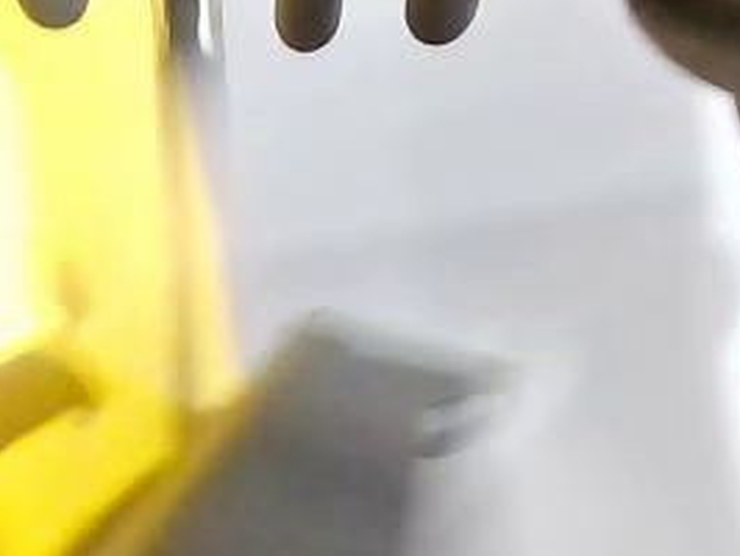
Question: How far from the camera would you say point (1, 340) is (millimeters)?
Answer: ~129 millimeters

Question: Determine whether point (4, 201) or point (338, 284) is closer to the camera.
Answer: Point (4, 201)

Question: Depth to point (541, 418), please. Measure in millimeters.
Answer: ~621 millimeters

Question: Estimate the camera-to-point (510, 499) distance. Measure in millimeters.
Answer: ~620 millimeters

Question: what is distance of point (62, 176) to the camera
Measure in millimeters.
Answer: ~186 millimeters

